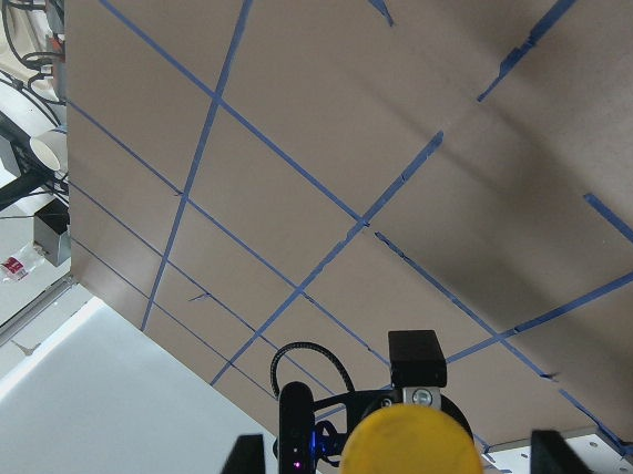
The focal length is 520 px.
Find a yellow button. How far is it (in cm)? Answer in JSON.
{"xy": [410, 467], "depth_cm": 15.1}
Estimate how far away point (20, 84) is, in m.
0.964
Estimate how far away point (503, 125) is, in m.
0.478
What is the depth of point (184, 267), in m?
0.993
